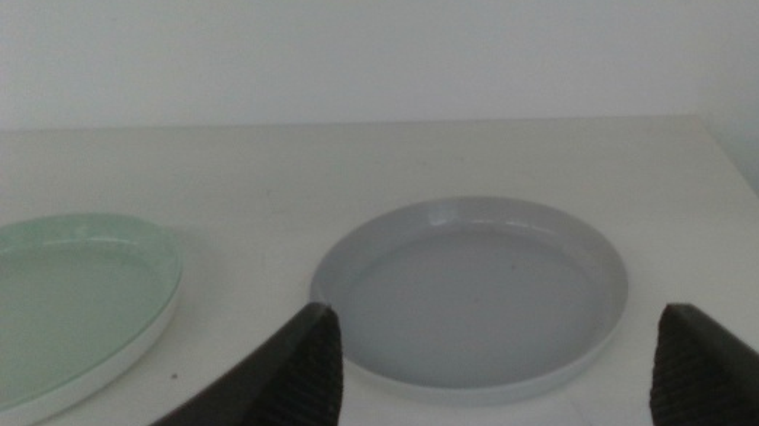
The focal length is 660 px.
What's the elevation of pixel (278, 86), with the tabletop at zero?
0.04 meters
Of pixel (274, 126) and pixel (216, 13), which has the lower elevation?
pixel (274, 126)
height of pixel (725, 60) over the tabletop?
0.05 meters
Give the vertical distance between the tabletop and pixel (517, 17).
0.10 meters
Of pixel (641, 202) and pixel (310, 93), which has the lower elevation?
pixel (641, 202)
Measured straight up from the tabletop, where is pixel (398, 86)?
0.04 meters
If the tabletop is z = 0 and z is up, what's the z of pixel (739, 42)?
0.07 meters
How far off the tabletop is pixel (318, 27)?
0.10 meters
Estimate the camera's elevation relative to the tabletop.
0.25 meters
